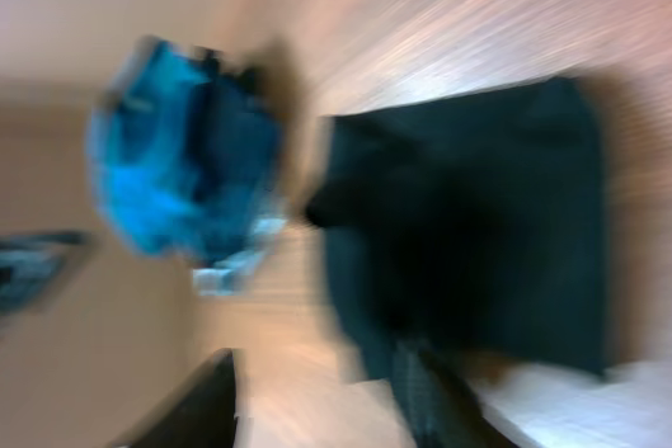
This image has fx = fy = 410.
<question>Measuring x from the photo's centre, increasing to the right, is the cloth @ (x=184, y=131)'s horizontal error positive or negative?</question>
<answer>Negative.</answer>
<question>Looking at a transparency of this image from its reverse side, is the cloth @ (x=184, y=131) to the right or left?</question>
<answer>Right.</answer>
